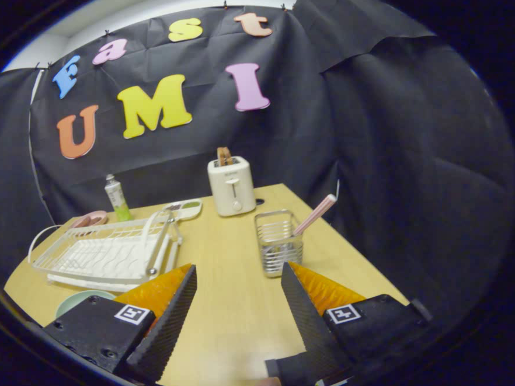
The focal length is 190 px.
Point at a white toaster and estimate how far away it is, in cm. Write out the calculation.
Position in the image: (232, 189)
Endpoints: (211, 190), (252, 182)
Size in pixels = sqrt((252 - 211)^2 + (190 - 182)^2) = 42 px
Real size: about 12.0 cm
Depth = focal length * real size / size in pixels = 190 * 12.0 / 42 = 54.3 cm
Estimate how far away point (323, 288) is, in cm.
9.5
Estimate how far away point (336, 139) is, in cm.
79.7
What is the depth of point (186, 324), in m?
0.195
